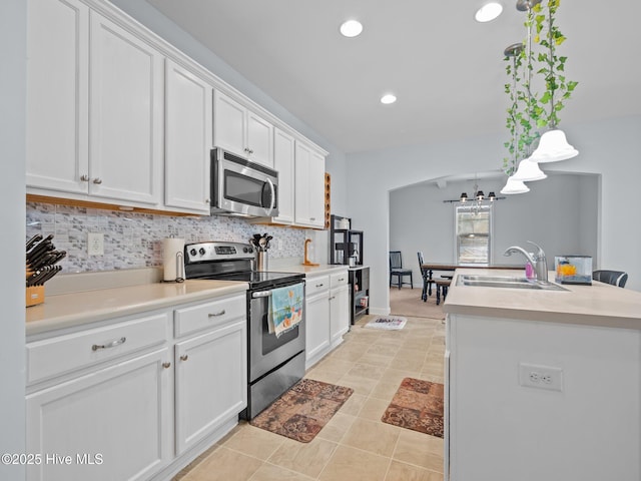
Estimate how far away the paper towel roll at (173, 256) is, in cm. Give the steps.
Edges: (173, 237), (173, 281)
Physical span ≈ 28.5 cm
Span in pixels = 281 - 237 = 44 px
Focal length ≈ 320 px
Depth = focal length × physical span / span in pixels = 320 × 28.5 / 44 = 207.3 cm
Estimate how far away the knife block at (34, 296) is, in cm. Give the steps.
Edges: (34, 285), (34, 306)
Physical span ≈ 8.1 cm
Span in pixels = 306 - 285 = 21 px
Depth = focal length × physical span / span in pixels = 320 × 8.1 / 21 = 123.4 cm
